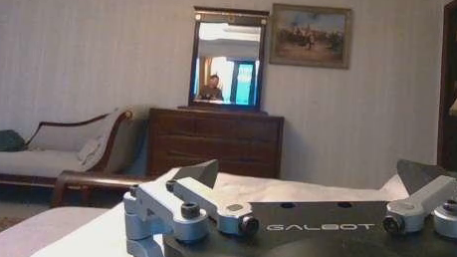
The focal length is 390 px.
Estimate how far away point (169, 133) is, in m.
3.285
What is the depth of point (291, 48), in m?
3.839
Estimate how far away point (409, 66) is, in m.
3.873
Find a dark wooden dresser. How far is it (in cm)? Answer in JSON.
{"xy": [187, 136], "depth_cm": 328.6}
